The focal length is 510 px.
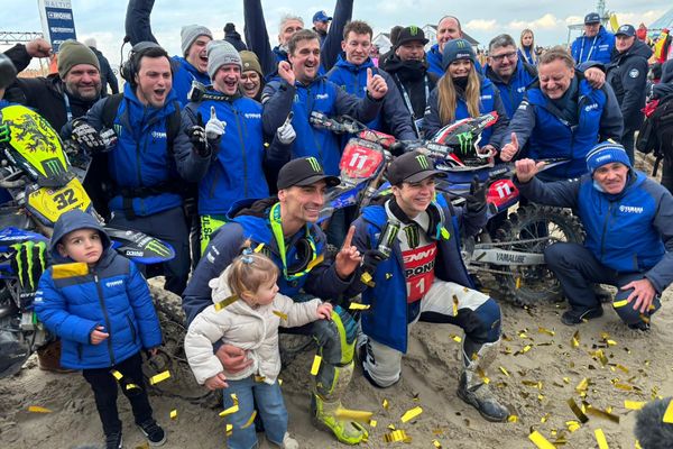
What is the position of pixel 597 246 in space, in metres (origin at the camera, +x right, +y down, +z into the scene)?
(2.27, 0.19, 4.45)

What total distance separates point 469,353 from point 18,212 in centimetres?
300

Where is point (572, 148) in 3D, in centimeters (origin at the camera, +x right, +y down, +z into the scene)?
(224, -72, 485)

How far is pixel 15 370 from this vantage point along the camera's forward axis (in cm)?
292

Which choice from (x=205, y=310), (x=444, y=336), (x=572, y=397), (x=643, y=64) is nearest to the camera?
(x=205, y=310)

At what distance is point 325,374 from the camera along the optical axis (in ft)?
10.2

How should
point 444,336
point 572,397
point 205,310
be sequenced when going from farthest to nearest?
point 444,336
point 572,397
point 205,310

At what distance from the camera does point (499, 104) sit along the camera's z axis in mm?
4898

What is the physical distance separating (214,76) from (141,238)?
1363 millimetres

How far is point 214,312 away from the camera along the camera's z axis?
2.67 meters

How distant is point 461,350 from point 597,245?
1.61 metres

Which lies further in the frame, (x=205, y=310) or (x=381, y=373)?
(x=381, y=373)

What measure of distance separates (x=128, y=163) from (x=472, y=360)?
276 centimetres

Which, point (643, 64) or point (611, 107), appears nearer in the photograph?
point (611, 107)

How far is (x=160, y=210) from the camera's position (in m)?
3.78

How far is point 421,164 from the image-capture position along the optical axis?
317 cm

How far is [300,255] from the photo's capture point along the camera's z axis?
3070mm

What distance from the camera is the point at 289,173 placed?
9.53ft

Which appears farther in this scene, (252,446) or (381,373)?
(381,373)

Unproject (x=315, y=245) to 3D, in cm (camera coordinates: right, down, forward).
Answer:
(-13, 13, 310)

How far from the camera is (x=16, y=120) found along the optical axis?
308 centimetres

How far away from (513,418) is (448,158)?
2.11m

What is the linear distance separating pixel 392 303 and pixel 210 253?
1.24 meters
